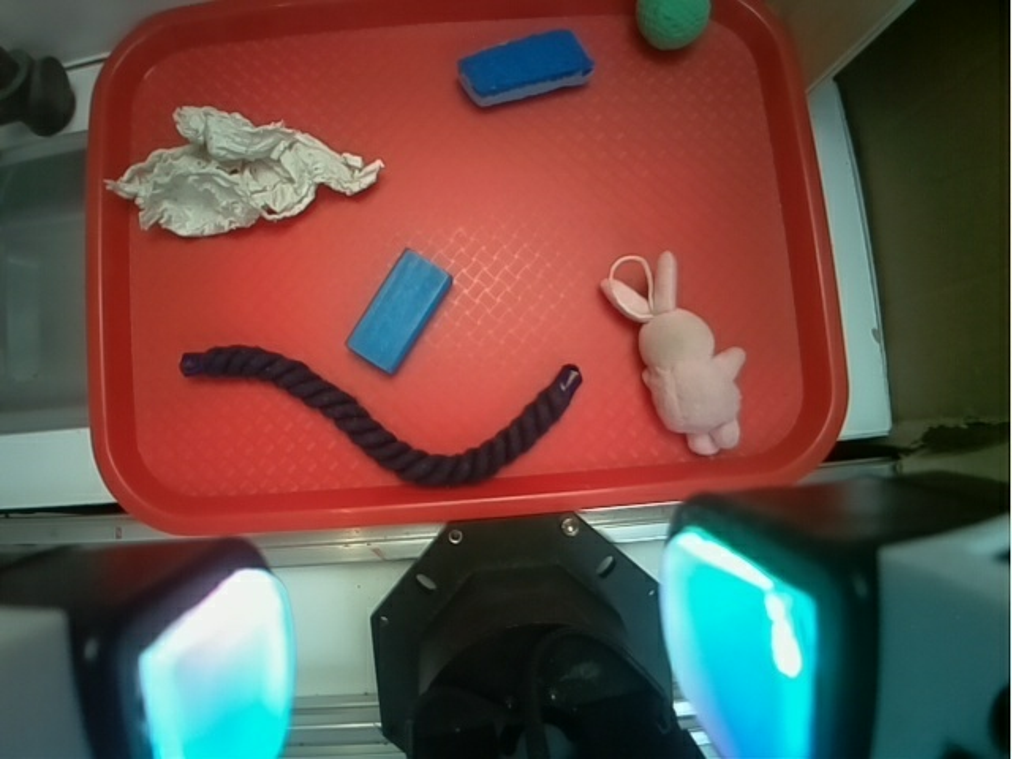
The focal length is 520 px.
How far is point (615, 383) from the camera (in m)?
0.287
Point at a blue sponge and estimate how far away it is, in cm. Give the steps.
Location: (525, 65)
Opposite edges: (460, 83), (586, 53)
Size in pixels = √((586 - 460)² + (83 - 53)²) = 130 px
Actual size ≈ 7.3 cm
Depth = focal length · actual size / size in pixels = 520 · 7.3 / 130 = 29.2 cm
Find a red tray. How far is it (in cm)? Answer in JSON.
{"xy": [473, 404], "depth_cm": 28.4}
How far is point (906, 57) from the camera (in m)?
0.252
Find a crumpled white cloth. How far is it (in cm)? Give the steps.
Location: (239, 168)
Opposite edges: (232, 230), (257, 125)
Size in pixels = √((257 - 232)² + (230 - 125)²) = 108 px
Actual size ≈ 5.8 cm
Depth = focal length · actual size / size in pixels = 520 · 5.8 / 108 = 27.9 cm
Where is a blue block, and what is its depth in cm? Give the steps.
Location: (399, 310)
Opposite edges: (368, 361), (431, 262)
Size in pixels = √((431 - 368)² + (361 - 262)²) = 117 px
Actual size ≈ 6.2 cm
Depth = focal length · actual size / size in pixels = 520 · 6.2 / 117 = 27.6 cm
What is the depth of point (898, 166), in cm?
27.6
